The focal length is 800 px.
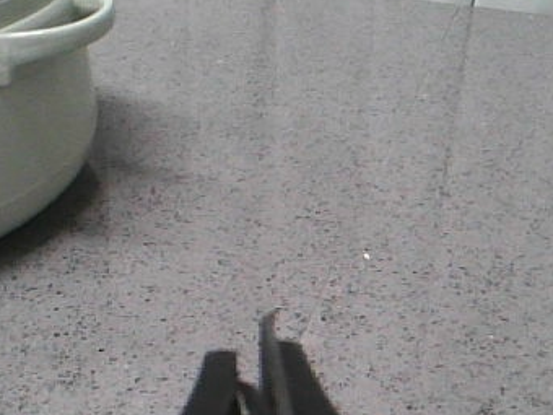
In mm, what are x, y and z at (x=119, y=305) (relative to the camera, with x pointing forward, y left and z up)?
(385, 76, -47)

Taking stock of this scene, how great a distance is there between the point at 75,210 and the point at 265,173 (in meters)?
0.118

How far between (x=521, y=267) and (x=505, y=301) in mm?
32

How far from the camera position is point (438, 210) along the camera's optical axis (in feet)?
1.524

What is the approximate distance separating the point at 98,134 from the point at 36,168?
0.134 m

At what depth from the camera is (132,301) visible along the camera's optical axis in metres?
0.388

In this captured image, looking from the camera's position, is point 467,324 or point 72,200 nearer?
point 467,324

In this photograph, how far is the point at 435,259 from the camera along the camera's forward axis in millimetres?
426

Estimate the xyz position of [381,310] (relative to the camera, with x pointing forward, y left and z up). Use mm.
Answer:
(391, -50, -49)

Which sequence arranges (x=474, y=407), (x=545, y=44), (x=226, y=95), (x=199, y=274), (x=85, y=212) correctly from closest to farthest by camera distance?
(x=474, y=407) → (x=199, y=274) → (x=85, y=212) → (x=226, y=95) → (x=545, y=44)

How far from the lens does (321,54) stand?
651 mm

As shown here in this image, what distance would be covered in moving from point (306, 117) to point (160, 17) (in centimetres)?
22.5

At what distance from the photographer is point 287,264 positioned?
41.7 cm

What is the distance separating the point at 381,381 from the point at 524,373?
0.063 metres

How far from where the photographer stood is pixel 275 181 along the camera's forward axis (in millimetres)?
485

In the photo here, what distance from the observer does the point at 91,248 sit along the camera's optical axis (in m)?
0.422

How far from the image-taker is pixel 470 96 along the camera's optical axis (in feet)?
1.943

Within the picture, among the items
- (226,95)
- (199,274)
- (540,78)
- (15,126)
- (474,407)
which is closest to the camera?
(474,407)

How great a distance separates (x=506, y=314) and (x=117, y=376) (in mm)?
185

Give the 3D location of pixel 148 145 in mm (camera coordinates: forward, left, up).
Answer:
(517, 83, 40)

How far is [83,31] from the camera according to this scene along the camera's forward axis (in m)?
0.356

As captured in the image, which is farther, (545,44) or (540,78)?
(545,44)

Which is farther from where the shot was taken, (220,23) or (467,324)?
(220,23)
